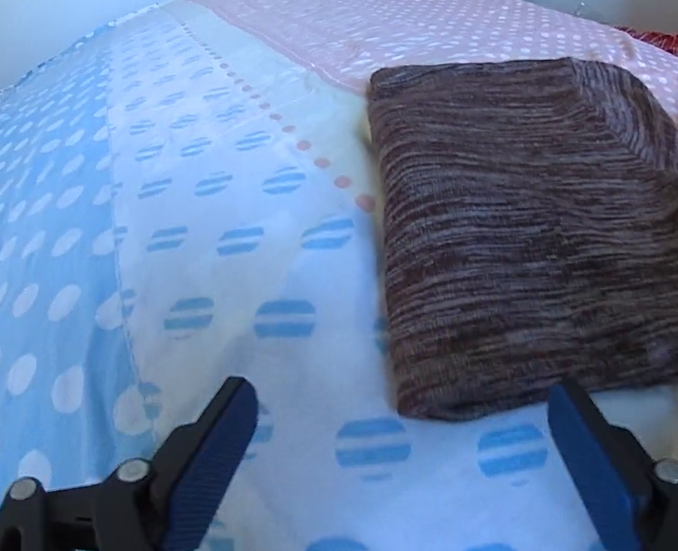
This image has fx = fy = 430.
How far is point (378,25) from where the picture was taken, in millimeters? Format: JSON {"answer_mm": 462}
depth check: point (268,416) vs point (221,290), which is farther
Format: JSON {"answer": "point (221,290)"}
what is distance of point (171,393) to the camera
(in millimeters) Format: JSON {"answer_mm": 192}
